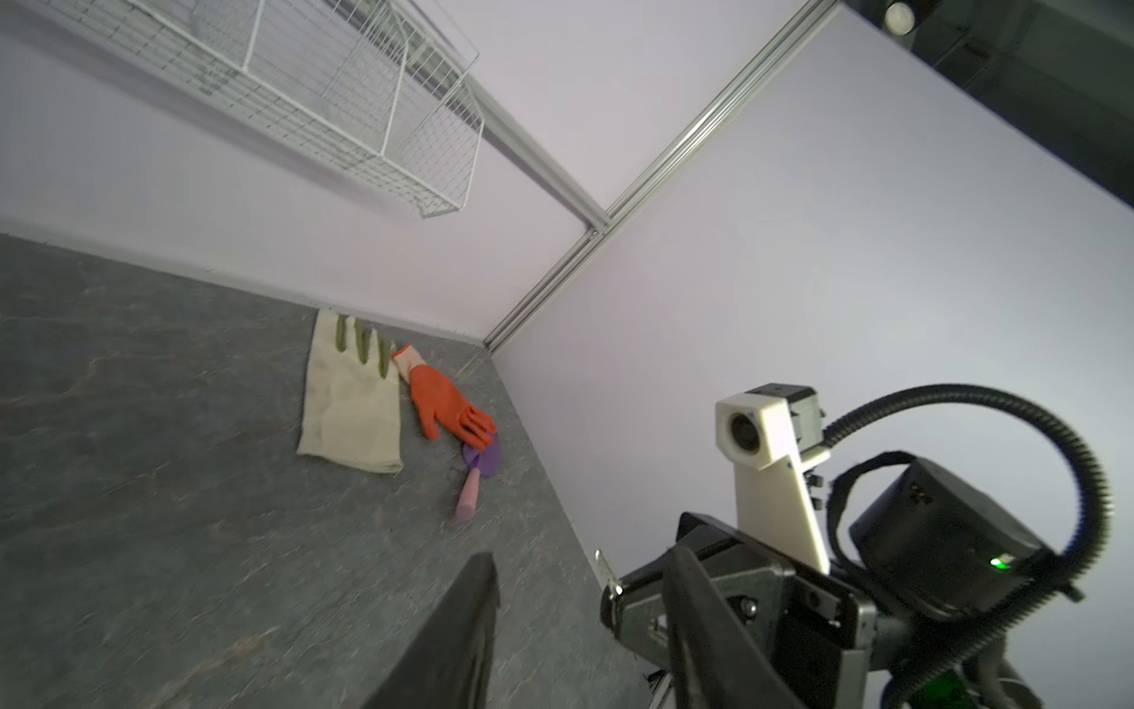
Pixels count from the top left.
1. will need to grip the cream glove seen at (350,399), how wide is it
Somewhere near 12.4 centimetres.
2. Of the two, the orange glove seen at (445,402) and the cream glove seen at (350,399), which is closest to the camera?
the cream glove
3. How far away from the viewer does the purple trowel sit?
Approximately 64.9 centimetres.
